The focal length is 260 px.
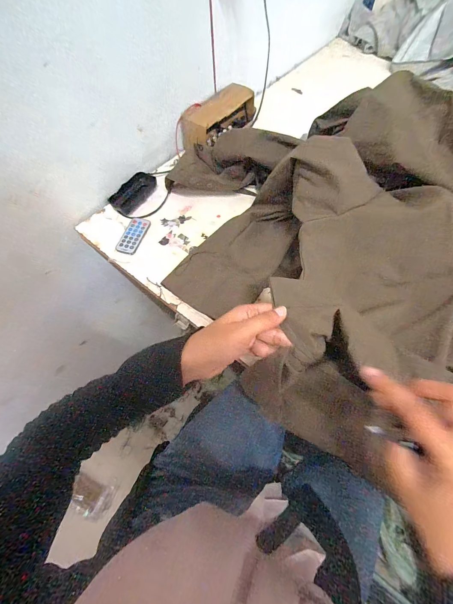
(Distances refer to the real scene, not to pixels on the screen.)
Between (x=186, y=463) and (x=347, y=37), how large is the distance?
4.147ft

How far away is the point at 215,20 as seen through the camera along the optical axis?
0.508 meters

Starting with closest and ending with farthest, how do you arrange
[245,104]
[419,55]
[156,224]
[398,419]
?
[398,419], [156,224], [245,104], [419,55]

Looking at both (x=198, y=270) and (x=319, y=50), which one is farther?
(x=319, y=50)

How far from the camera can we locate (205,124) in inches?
21.42

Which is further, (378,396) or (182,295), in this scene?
(182,295)

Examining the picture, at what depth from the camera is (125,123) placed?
51.7cm

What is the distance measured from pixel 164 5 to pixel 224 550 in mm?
802

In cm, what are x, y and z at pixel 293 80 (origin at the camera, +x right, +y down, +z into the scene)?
(19.1, -63.2, 74.7)

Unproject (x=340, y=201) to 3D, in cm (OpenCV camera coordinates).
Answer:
(16.0, -14.0, 36.7)

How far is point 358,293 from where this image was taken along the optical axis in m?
0.381

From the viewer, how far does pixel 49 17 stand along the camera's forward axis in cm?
34.7

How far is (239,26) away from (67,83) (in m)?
0.404

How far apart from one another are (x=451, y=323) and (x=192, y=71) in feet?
2.225

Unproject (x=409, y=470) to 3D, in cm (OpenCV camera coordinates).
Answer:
(14.6, 13.5, 20.9)

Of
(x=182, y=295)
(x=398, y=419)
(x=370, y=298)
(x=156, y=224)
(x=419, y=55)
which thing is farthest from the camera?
(x=419, y=55)

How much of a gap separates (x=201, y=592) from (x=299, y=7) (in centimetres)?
116.2

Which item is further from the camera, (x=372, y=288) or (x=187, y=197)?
(x=187, y=197)

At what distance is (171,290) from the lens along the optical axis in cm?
44.9

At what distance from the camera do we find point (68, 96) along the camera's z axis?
0.406 meters

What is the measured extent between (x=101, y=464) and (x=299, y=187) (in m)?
1.096

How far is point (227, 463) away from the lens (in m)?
0.461

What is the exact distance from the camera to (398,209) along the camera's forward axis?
14.45 inches
